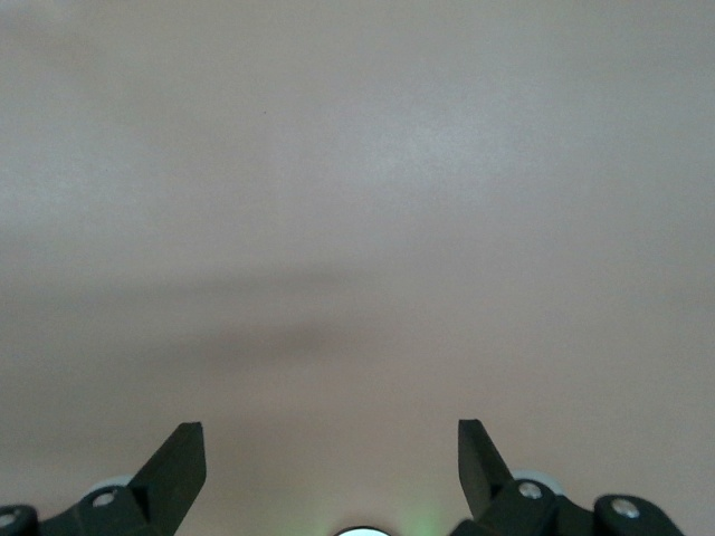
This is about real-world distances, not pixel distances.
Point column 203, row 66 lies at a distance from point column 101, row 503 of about 62 centimeters.
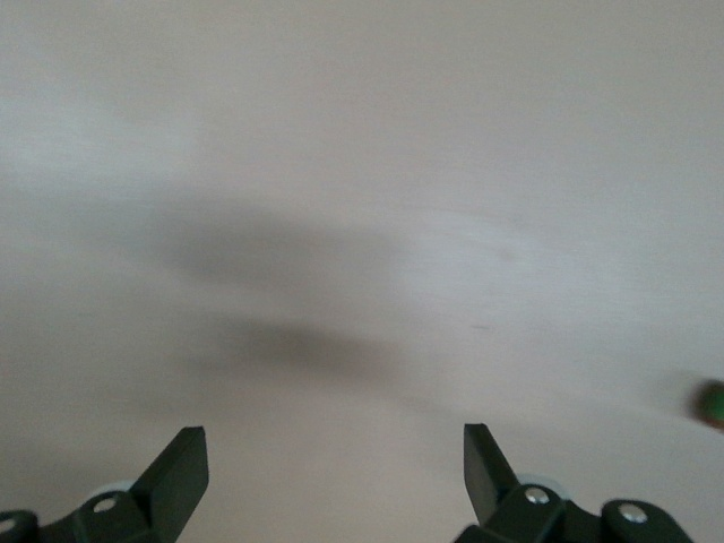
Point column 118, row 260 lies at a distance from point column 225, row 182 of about 8 centimeters.
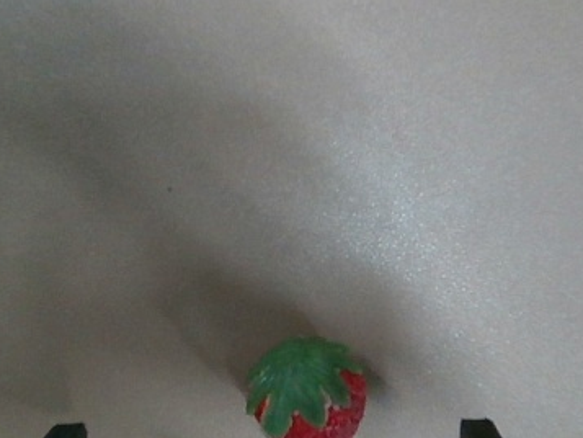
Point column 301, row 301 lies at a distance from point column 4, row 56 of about 10 centimeters.
